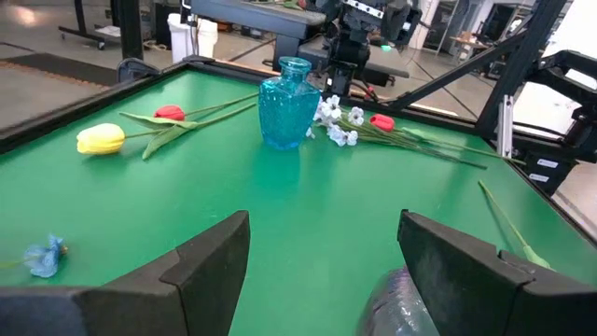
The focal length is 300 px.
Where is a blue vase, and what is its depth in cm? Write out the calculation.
Location: (289, 96)
Edge pixels: (274, 147), (299, 58)
Apparent span = sqrt((299 - 274)^2 + (147 - 58)^2) = 92 px
Real span ≈ 13.2 cm
Distance = focal length * real span / apparent span = 300 * 13.2 / 92 = 43.0 cm
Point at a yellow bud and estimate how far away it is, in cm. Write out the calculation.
Location: (100, 139)
Edge pixels: (99, 124), (102, 154)
Apparent span = sqrt((102 - 99)^2 + (154 - 124)^2) = 30 px
Real span ≈ 3.5 cm
Distance = focal length * real span / apparent span = 300 * 3.5 / 30 = 35.0 cm
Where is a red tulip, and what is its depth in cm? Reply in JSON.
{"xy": [171, 111], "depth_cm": 44.1}
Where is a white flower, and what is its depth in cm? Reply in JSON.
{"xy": [355, 115], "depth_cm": 55.4}
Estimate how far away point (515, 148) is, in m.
0.745
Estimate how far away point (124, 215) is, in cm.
28.4
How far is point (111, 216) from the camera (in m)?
0.279
